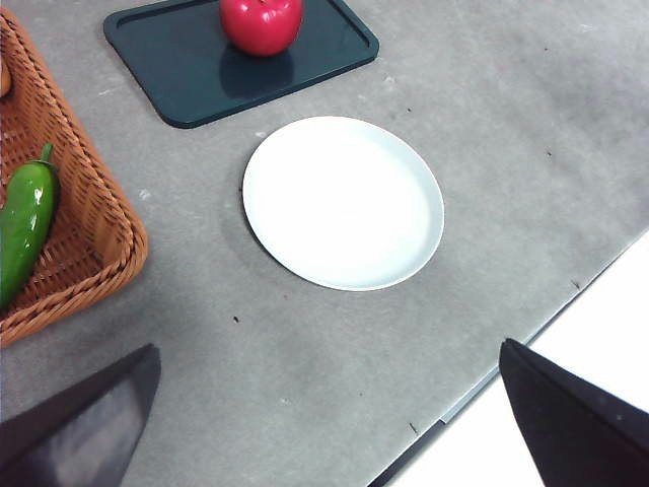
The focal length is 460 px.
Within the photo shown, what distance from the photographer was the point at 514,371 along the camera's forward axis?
112 mm

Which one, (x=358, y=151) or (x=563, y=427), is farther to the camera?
(x=358, y=151)

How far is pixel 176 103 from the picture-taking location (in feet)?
1.451

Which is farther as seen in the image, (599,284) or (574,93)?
(574,93)

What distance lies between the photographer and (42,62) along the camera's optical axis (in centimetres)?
36.5

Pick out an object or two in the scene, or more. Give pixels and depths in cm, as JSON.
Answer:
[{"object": "green pepper", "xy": [22, 228], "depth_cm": 32.3}]

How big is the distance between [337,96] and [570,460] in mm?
455

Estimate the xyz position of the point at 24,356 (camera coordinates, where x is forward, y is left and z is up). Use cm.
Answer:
(32.0, 21.3, -7.8)

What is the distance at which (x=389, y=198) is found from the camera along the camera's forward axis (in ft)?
1.450

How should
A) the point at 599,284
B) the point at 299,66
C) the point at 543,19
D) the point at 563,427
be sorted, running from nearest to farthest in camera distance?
1. the point at 563,427
2. the point at 599,284
3. the point at 299,66
4. the point at 543,19

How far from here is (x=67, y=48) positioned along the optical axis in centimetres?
45.5

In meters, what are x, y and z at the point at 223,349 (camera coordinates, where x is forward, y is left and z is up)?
(0.348, 0.082, -0.080)

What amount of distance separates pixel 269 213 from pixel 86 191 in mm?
142

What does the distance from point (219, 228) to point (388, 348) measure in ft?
0.573

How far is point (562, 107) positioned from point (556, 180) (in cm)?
12.1

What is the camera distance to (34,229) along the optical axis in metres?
0.329

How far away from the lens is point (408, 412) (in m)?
0.354

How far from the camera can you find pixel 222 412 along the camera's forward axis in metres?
0.328
